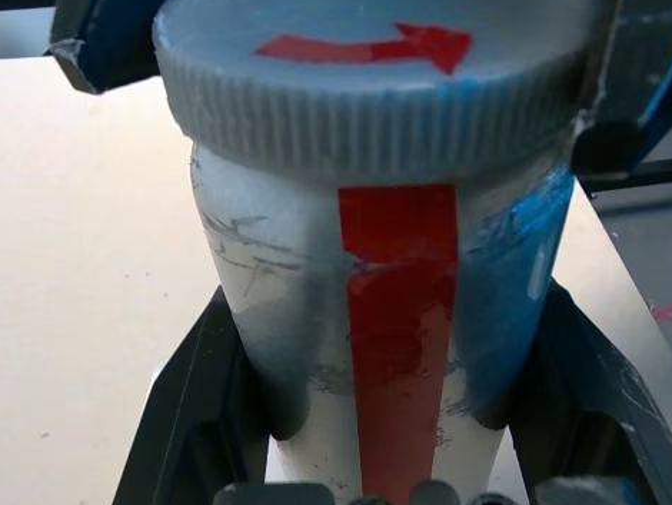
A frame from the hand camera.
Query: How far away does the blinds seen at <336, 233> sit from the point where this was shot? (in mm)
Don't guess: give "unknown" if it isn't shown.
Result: unknown
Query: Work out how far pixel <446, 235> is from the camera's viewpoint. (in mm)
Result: About 63 millimetres.
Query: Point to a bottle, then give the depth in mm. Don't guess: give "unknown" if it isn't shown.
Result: <369, 315>, 70 millimetres
